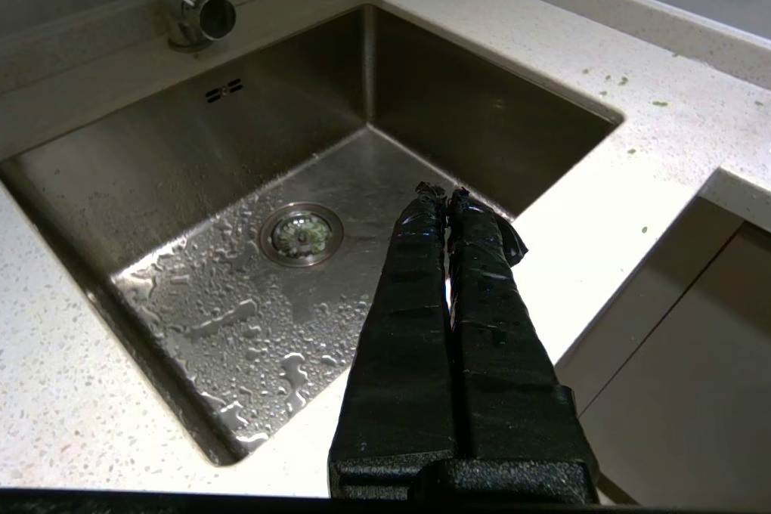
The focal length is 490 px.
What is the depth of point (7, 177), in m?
0.464
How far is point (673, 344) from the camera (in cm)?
66.2
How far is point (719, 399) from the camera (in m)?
0.657
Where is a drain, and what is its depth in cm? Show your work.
Position in the image: (300, 235)
Edge pixels: (259, 234), (342, 234)
Apparent size = 342 − 259 = 83 px
True size ≈ 11.4 cm
Depth = focal length × true size / apparent size = 490 × 11.4 / 83 = 67.3 cm
